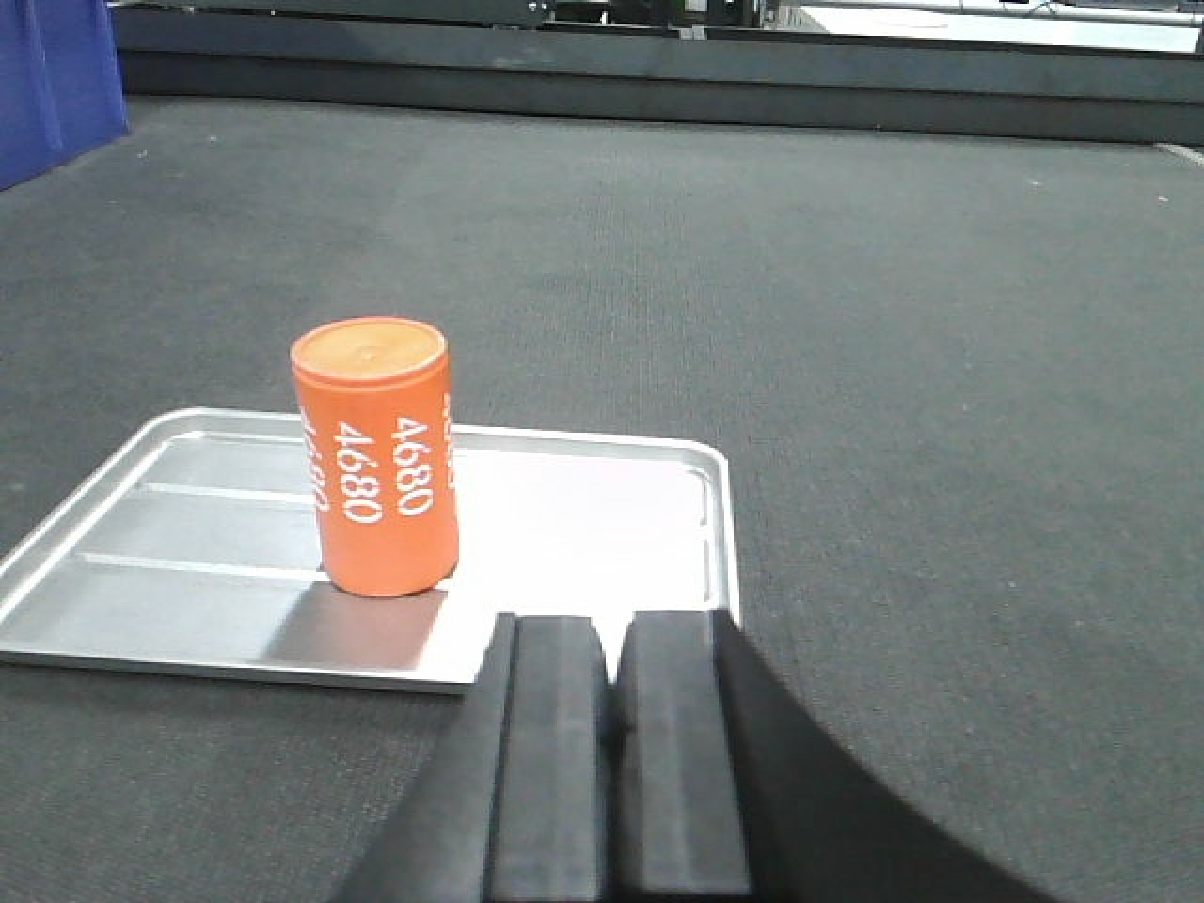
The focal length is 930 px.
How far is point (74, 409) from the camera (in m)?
0.40
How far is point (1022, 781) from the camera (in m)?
0.26
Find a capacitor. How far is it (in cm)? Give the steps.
Position in the image: (375, 458)
Edges: (364, 319), (407, 596)
Apparent size = √((407 - 364)² + (596 - 319)²) = 280 px
Physical size ≈ 9.0 cm
Distance = focal length × physical size / apparent size = 930 × 9.0 / 280 = 29.9 cm
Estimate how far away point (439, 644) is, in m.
0.28
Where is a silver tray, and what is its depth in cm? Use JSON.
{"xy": [567, 525], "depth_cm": 34.0}
